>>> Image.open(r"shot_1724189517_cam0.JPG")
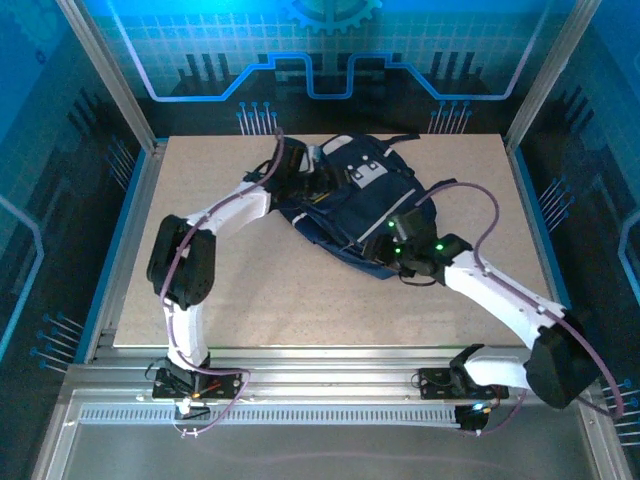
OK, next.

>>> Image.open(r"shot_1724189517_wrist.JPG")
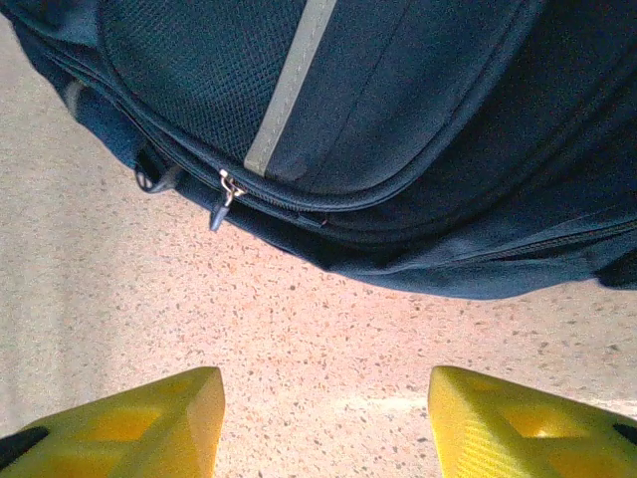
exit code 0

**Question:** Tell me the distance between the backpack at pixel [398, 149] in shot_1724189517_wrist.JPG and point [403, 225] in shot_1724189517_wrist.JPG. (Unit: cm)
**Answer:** Around 3.1 cm

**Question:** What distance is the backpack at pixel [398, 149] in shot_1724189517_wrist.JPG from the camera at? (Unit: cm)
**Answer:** Around 12.8 cm

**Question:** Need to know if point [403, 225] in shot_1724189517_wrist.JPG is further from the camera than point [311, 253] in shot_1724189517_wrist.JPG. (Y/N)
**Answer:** N

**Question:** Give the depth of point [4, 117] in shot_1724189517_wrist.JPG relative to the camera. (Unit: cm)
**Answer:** Around 38.6 cm

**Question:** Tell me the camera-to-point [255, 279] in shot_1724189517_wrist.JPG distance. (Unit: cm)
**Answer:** Around 25.2 cm

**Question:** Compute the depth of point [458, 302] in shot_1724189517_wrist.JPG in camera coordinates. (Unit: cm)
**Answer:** Around 19.3 cm

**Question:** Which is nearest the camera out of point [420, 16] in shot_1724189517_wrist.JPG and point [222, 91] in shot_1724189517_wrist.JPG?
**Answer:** Point [420, 16] in shot_1724189517_wrist.JPG

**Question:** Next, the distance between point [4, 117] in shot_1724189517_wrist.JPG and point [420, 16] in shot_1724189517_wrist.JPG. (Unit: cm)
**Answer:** Around 44.4 cm

